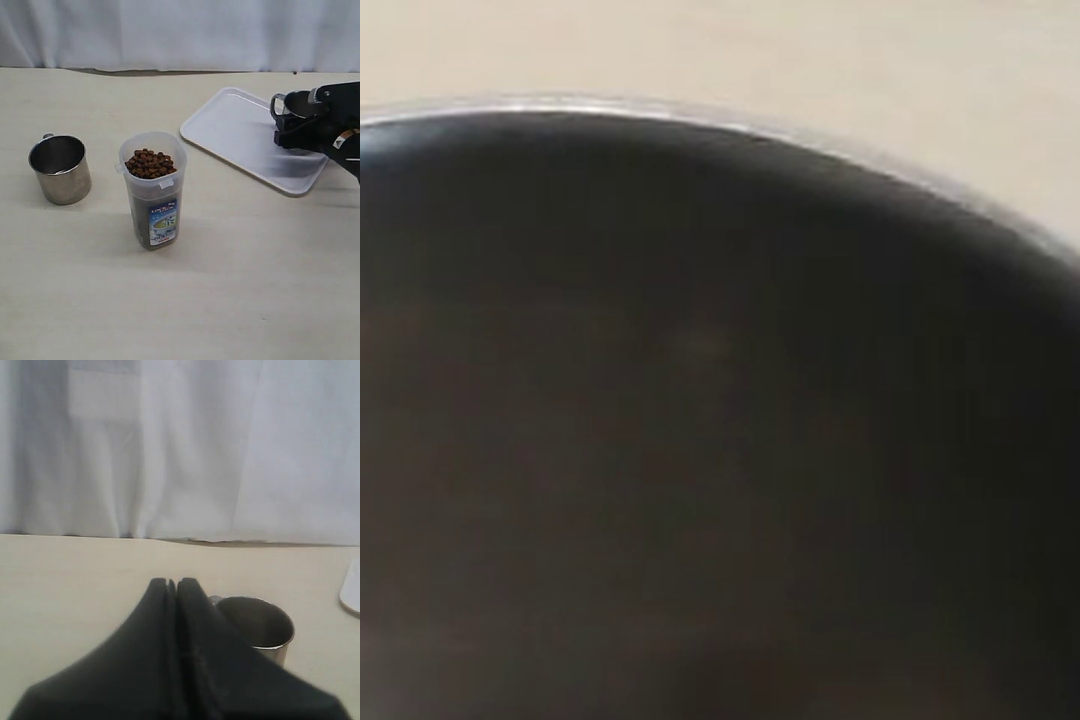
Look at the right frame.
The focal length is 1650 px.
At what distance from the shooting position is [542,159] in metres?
0.110

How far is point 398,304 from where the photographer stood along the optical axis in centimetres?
11.2

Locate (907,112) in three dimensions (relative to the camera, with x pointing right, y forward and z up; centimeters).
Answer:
(3.1, 28.5, 4.1)

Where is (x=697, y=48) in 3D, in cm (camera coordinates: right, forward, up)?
(-0.4, 29.6, 5.5)

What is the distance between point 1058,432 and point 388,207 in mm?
45

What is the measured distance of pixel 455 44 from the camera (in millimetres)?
290

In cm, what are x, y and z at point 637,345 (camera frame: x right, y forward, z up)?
(-0.6, 11.5, 0.1)

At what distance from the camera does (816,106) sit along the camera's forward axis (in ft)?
0.934

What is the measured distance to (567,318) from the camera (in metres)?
0.114

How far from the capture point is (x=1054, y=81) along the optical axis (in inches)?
11.67

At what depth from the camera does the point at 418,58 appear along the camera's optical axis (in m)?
0.286

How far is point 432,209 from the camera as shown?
11.0 cm

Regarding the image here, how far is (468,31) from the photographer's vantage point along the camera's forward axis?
0.294 metres
